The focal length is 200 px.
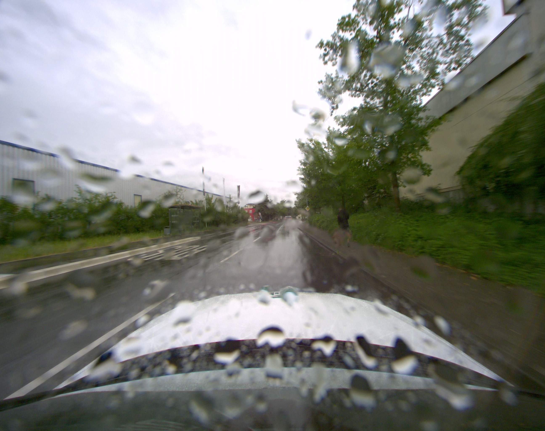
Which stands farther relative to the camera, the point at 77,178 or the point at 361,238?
the point at 77,178

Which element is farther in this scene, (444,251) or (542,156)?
(444,251)

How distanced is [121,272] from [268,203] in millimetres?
54980

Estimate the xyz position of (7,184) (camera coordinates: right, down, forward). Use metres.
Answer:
(-15.23, -1.67, 11.54)

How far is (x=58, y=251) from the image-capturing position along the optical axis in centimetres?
884

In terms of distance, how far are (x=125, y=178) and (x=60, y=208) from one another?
8.75 m

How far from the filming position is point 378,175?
10185mm

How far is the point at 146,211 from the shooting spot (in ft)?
55.5

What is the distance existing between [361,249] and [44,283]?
1015 cm

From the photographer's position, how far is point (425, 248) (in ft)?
19.0

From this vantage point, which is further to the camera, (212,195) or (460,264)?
(212,195)

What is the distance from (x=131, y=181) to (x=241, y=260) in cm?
1831

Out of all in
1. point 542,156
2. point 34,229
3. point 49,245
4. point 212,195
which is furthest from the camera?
point 212,195

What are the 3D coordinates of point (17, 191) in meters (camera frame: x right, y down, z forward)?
(-15.27, -1.32, 12.05)

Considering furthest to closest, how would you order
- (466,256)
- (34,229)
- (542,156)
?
(34,229)
(466,256)
(542,156)

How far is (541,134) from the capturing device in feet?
10.2

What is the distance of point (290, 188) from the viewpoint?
3318 centimetres

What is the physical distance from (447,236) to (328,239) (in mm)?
6711

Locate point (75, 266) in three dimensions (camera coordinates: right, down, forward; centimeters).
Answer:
(-654, 167, 665)

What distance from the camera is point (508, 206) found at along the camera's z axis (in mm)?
6686

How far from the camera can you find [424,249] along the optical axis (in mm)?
5856

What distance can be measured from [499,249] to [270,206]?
72261mm

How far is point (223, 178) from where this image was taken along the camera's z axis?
31.3m
